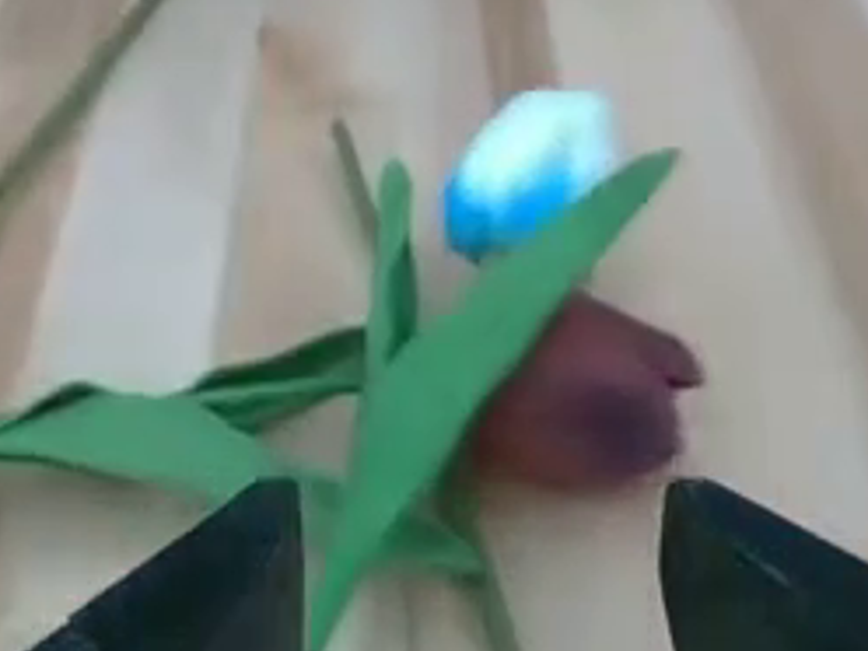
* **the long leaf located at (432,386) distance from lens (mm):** 198
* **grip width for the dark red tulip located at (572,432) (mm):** 35
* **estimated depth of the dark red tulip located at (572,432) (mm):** 204
